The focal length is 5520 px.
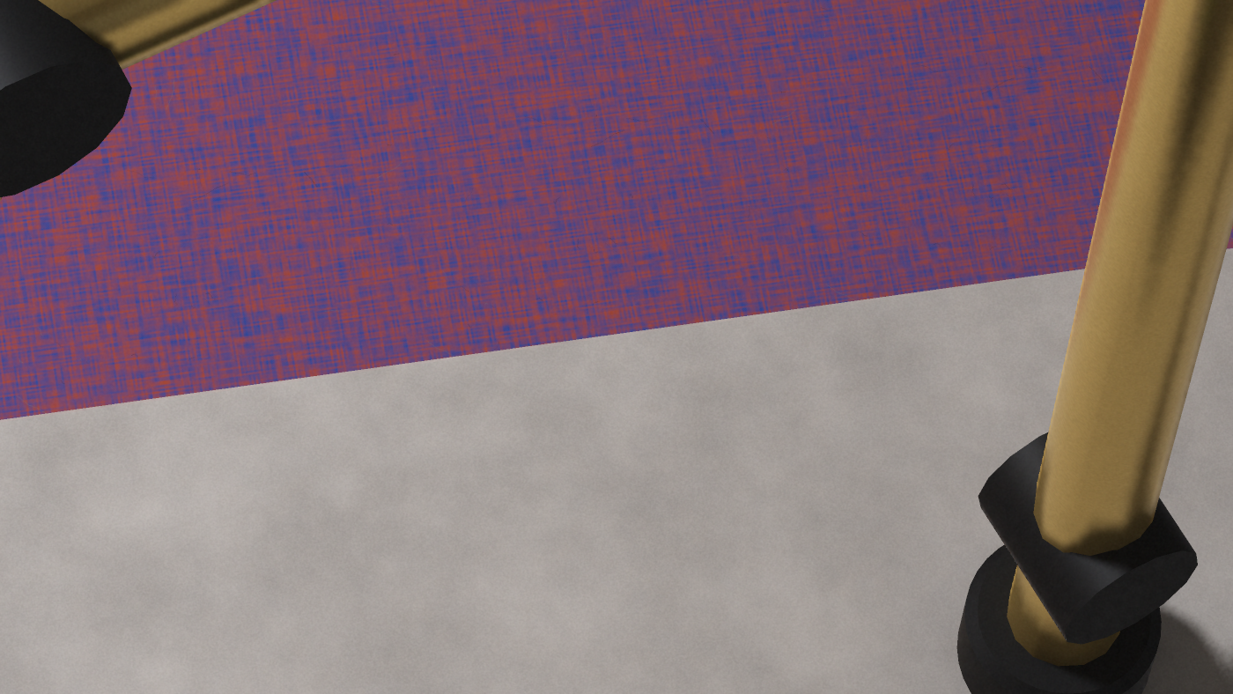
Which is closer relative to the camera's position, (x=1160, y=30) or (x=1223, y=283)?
(x=1160, y=30)

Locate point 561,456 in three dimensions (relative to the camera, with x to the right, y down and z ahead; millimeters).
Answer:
(-20, 39, 1973)

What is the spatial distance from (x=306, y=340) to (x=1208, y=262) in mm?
1108

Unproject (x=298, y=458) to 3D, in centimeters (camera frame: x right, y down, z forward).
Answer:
(-11.3, 4.0, 196.7)

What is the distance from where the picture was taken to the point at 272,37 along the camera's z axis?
278.9 centimetres

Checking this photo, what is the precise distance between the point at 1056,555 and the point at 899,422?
0.17 meters

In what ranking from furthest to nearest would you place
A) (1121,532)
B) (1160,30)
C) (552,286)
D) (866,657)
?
(552,286)
(866,657)
(1121,532)
(1160,30)

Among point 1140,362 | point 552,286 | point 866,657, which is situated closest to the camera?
point 1140,362

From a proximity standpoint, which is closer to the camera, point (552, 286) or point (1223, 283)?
point (1223, 283)

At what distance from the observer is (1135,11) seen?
9.249 feet

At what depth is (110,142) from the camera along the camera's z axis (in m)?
2.76

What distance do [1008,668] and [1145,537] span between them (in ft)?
0.32

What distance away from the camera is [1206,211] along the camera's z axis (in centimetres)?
161.6

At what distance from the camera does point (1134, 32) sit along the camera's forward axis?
110.75 inches

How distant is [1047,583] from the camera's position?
6.028ft

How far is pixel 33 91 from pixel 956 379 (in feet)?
2.47

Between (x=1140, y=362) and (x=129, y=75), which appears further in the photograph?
(x=129, y=75)

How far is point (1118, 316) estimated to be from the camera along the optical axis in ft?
5.51

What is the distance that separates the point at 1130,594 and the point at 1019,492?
5.0 cm

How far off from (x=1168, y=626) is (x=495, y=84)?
2.948ft

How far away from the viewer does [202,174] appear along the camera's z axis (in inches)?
108.26

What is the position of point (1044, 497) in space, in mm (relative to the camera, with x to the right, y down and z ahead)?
(141, 49, 1818)

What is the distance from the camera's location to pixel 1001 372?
78.59 inches
